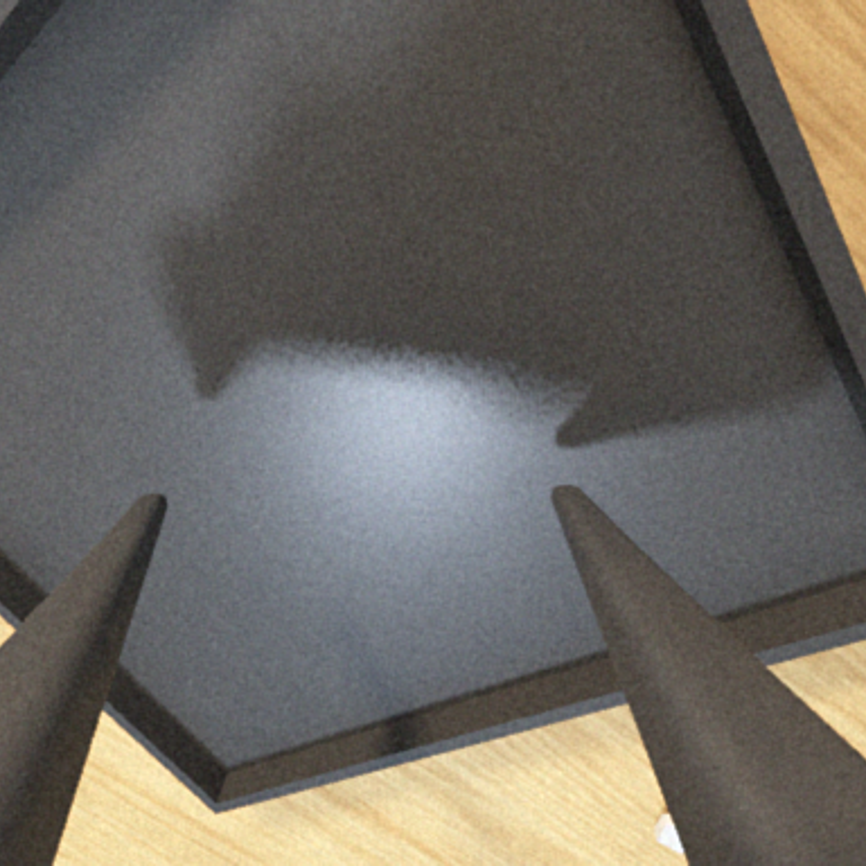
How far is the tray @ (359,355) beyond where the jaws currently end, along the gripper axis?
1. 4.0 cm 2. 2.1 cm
2

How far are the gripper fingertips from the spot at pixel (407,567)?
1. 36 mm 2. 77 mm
1

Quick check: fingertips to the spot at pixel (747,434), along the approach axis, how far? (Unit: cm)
0.7 cm.

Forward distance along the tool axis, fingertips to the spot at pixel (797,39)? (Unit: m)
0.019 m.

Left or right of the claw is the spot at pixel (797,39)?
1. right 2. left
1

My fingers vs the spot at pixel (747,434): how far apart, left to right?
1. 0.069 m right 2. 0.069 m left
1

